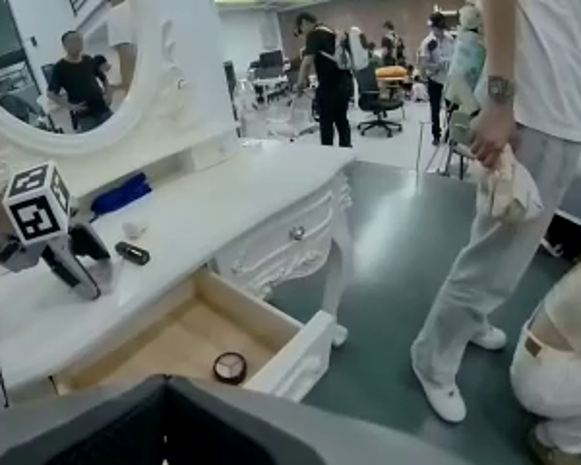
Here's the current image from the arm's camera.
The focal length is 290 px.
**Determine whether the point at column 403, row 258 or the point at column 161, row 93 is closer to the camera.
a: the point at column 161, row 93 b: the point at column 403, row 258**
a

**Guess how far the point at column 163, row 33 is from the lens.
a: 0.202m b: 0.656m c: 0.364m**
b

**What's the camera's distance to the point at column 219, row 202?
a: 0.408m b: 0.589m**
b

